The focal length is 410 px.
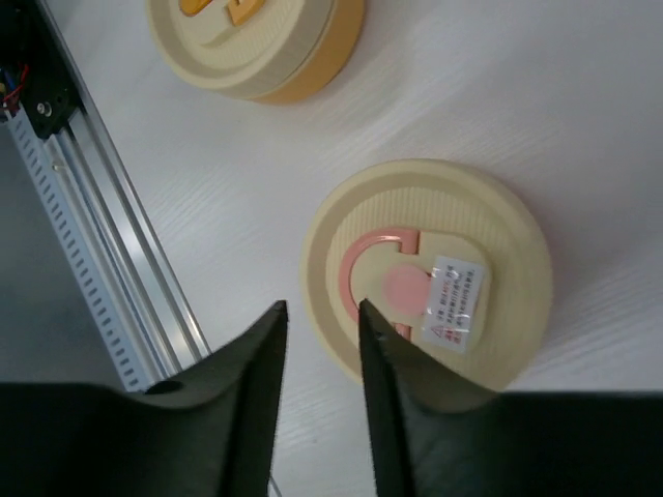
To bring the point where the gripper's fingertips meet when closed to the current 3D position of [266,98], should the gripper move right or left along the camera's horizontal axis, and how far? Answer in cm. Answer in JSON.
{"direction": "left", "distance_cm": 3.4}

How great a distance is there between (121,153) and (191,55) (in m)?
0.172

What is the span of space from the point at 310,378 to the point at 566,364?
0.544 feet

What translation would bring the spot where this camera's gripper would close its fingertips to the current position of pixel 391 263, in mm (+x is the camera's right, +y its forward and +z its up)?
(31, 36, 15)

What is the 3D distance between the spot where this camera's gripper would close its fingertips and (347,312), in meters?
0.055

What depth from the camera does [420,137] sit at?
0.233 m

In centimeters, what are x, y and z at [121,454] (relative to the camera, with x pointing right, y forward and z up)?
(-1.8, 3.4, -1.7)

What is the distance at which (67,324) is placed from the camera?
17.18 inches

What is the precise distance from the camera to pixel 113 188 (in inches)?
14.55

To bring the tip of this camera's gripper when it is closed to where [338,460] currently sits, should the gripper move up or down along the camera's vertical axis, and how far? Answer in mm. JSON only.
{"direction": "down", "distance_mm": 133}

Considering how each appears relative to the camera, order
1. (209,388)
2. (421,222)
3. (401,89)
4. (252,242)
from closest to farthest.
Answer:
(209,388), (421,222), (401,89), (252,242)

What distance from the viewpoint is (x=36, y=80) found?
1.264 ft

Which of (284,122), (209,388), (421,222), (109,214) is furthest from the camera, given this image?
(109,214)

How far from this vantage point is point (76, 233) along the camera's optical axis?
40.5 centimetres

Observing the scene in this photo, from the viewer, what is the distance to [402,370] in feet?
0.278

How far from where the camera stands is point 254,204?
297 mm

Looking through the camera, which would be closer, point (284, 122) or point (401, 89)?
point (401, 89)

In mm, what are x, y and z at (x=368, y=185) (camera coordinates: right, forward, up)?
(17, 186, 30)

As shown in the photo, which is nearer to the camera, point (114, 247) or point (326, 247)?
point (326, 247)

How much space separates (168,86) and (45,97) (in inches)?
6.24

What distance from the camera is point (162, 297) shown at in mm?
360

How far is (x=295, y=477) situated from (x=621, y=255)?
0.897ft

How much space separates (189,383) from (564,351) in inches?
8.13

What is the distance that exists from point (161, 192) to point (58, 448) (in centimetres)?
34.0

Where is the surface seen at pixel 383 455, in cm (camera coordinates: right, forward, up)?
(1.0, 7.5, -3.8)

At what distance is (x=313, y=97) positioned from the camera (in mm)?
261

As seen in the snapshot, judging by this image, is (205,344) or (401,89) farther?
(205,344)
